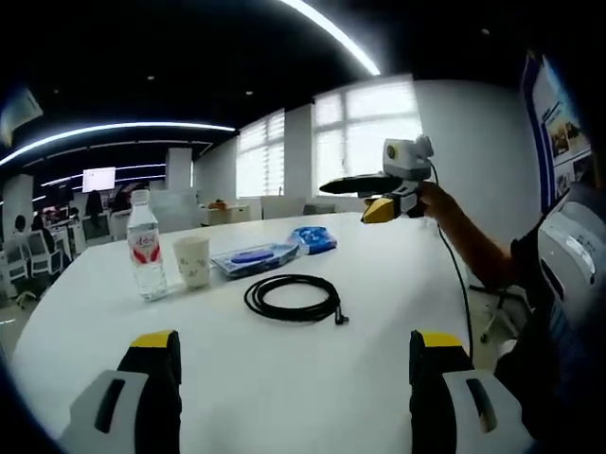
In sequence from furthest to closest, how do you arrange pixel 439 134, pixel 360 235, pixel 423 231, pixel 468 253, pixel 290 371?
pixel 439 134
pixel 423 231
pixel 360 235
pixel 468 253
pixel 290 371

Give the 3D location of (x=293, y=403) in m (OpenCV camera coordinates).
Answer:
(-0.006, 0.128, 0.119)

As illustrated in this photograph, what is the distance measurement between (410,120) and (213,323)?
2.719 meters

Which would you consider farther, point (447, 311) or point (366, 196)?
point (366, 196)

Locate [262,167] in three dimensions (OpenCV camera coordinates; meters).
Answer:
(-0.772, -1.485, 3.866)

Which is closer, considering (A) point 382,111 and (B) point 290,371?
(B) point 290,371

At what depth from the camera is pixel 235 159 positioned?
4468mm

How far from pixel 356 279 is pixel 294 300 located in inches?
5.46

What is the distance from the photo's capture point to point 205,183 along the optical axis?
19.286 ft

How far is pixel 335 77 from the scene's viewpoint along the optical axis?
7.743ft

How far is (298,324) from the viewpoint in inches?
9.06

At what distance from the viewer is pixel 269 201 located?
1.825 m

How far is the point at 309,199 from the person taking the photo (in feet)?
10.168

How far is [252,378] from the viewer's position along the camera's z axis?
5.64 inches

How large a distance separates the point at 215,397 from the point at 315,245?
0.453m

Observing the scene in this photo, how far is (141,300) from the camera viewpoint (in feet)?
0.804

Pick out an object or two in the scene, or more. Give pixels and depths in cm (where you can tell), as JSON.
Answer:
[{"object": "blue pack", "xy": [313, 238], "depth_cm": 55.8}, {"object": "paper cup", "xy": [193, 261], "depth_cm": 29.9}, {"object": "bottle", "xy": [144, 248], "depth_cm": 23.2}, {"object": "clear packet", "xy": [249, 257]}, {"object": "coiled black cable", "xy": [292, 299]}]

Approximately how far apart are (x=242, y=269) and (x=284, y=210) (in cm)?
168.3
